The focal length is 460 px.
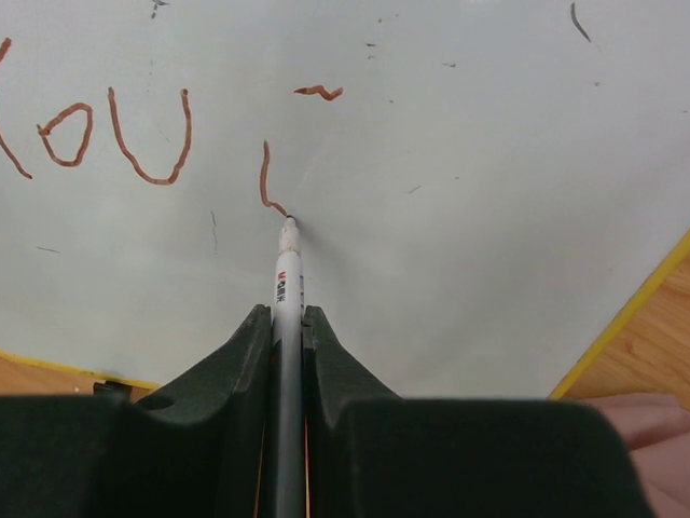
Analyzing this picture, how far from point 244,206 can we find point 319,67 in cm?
6.8

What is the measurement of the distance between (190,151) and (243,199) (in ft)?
0.094

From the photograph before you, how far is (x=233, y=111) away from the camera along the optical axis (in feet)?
0.550

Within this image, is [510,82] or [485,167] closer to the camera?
[510,82]

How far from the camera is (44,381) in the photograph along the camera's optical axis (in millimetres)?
307

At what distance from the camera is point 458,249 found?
0.201m

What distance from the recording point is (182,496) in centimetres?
5.3

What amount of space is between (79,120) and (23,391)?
9.03 inches

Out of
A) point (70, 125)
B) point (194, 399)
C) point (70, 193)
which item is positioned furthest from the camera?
point (70, 193)

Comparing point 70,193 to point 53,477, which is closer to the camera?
point 53,477

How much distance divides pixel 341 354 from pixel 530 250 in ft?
0.413

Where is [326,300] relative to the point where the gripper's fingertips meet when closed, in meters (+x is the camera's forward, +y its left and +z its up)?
(0.081, -0.008, -0.002)

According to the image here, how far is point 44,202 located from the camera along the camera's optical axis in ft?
0.657

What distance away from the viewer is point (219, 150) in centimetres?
17.8

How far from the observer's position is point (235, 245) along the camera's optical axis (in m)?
0.212

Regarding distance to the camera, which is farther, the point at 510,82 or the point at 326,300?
the point at 326,300

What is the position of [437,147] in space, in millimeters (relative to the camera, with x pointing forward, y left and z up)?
(172, -33, 41)

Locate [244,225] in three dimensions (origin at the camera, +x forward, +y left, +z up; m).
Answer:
(0.203, 0.045, 0.015)

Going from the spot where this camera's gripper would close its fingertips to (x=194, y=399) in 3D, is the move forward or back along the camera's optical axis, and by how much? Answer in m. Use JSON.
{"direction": "back", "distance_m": 0.075}

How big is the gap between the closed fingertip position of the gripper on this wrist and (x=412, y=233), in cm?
7.3

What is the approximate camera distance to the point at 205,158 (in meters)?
0.181

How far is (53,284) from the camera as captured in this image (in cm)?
23.4

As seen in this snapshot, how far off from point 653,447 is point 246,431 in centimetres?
27.7

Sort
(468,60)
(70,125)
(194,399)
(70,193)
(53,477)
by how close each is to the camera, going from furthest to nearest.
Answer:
(70,193) → (70,125) → (468,60) → (194,399) → (53,477)

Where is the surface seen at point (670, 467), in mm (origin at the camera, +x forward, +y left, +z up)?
(258, -171, -110)

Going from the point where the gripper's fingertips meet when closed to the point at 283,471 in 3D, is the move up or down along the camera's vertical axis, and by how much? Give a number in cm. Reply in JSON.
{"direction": "down", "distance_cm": 2.4}
